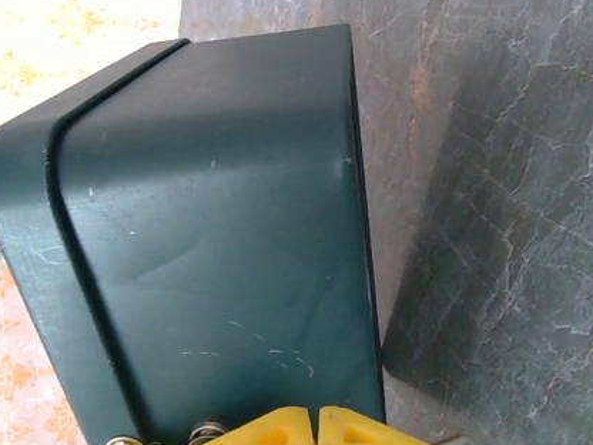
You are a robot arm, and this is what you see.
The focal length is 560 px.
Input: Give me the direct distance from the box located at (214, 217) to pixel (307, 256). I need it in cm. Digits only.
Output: 1.8
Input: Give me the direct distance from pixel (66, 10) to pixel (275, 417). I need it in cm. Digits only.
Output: 55.2
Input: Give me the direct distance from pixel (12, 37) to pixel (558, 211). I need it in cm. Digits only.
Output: 54.6
